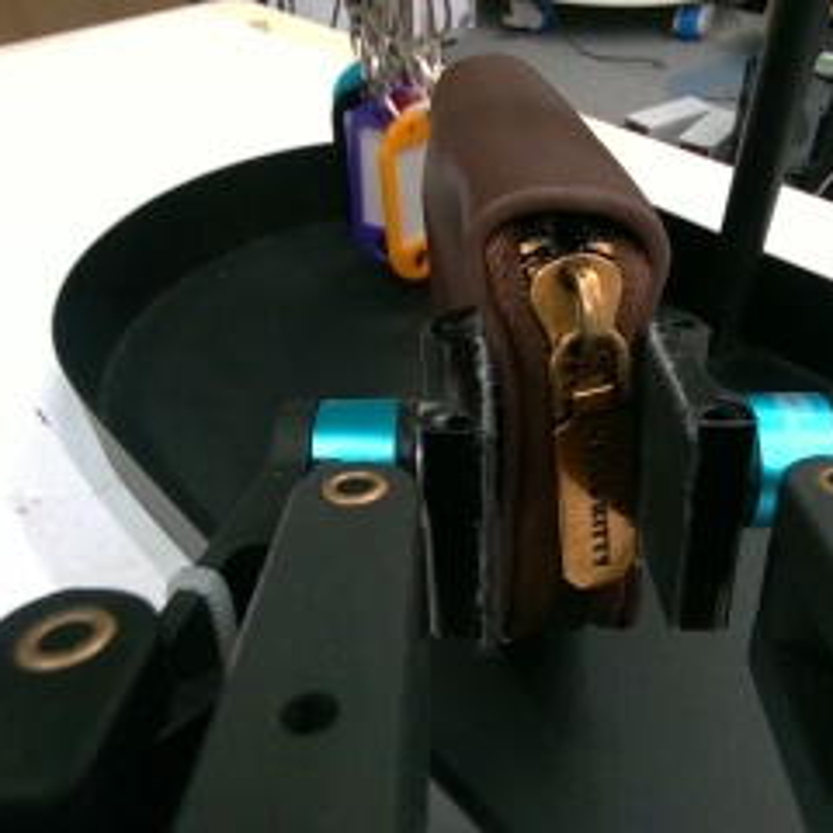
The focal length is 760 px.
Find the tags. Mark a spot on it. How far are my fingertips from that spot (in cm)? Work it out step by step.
Where the fingertips would meet: pixel (559, 459), depth ≈ 11.2 cm
Tags: pixel (393, 164), depth ≈ 20.1 cm
Ahead = object depth - fingertip depth = 20.1 - 11.2 = 8.9 cm
Right of the fingertips ≈ -3.7 cm
Down from the fingertips ≈ -7.3 cm
Straight-line distance = sqrt(ahead^2 + right^2 + down^2) = sqrt(8.9^2 + (-3.7)^2 + (-7.3)^2) = 12.1 cm
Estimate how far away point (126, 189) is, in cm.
29.7
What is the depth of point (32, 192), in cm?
29.3
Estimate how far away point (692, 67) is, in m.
2.314
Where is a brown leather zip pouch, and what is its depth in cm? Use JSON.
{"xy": [539, 223], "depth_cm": 10.4}
